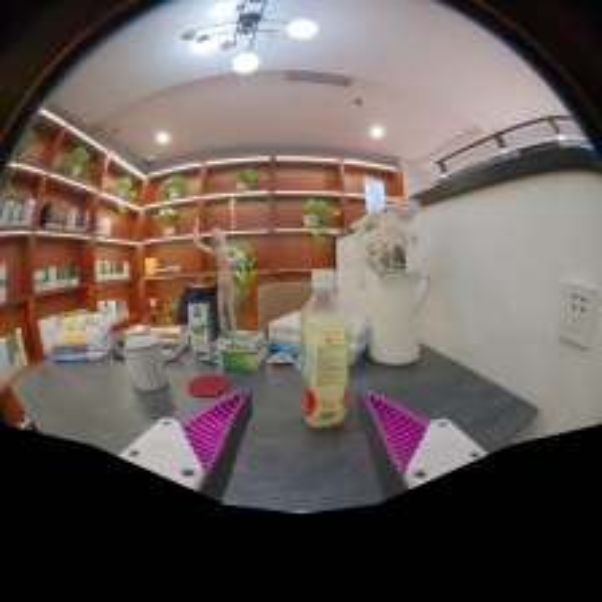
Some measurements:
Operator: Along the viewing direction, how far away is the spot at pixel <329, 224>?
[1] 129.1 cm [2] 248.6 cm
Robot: [2] 248.6 cm
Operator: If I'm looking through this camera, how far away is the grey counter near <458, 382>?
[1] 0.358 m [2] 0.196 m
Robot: [1] 0.358 m
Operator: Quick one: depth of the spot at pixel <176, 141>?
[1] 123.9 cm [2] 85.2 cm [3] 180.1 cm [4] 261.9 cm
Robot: [3] 180.1 cm
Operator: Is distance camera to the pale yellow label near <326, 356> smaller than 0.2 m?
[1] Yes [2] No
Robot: [2] No
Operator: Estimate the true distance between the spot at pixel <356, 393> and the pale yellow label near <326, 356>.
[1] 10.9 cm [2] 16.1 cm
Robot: [2] 16.1 cm
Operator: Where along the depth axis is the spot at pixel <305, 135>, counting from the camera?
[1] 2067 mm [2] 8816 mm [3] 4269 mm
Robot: [1] 2067 mm
